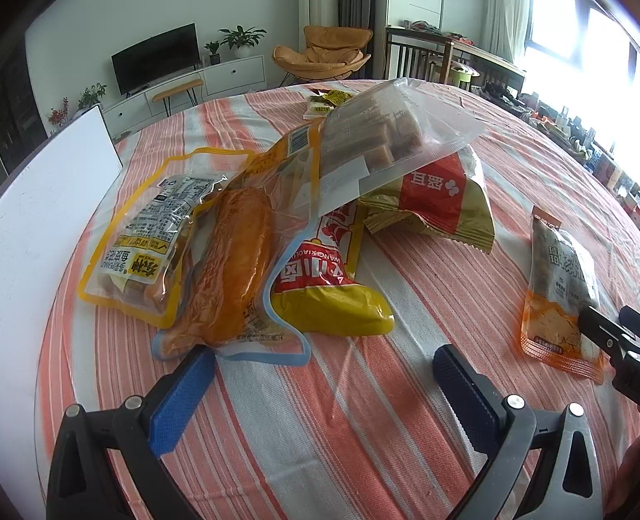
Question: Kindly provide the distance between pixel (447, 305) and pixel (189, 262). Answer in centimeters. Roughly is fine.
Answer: 14 centimeters

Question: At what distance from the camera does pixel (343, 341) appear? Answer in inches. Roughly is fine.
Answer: 5 inches

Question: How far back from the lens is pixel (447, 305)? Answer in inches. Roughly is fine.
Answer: 5 inches

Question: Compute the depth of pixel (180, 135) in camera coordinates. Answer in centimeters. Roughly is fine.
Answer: 28 centimeters

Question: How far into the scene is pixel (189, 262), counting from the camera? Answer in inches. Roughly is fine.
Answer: 5 inches

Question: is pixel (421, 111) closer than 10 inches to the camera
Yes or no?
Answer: Yes

